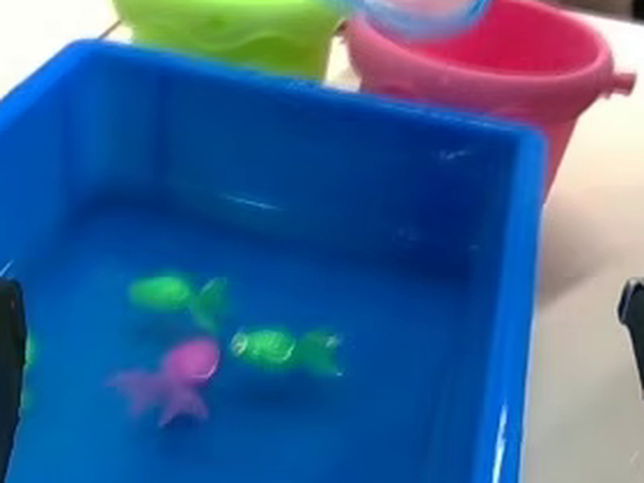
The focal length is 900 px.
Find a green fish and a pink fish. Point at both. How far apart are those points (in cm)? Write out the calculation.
Green fish: at (276, 351), depth ≈ 31.3 cm
Pink fish: at (168, 390), depth ≈ 29.5 cm
Offset in the image plane ≈ 3.8 cm
Depth offset = 31.3 - 29.5 = 1.8 cm
Total distance = √(offset in the image plane² + depth offset²) = √(3.8² + 1.8²) = 4.2 cm
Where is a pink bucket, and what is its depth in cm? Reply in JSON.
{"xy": [480, 76], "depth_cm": 32.8}
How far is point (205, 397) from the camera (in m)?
0.30
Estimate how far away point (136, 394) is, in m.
0.29
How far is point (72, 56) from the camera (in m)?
0.34
